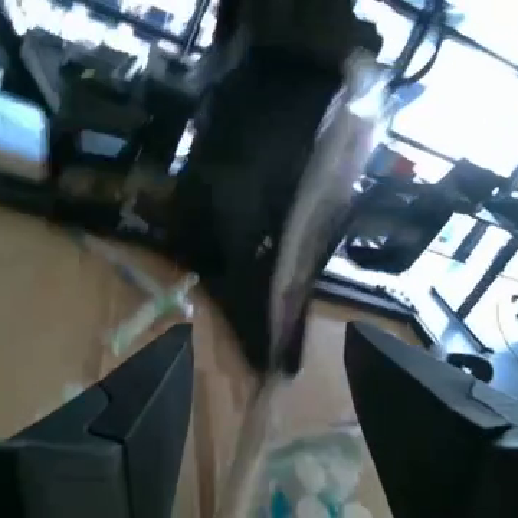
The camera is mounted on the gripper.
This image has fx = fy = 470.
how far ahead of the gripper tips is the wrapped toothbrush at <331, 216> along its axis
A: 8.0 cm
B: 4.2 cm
A
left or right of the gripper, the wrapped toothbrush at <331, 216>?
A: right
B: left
A
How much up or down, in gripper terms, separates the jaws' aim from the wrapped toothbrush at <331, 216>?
0.7 cm up
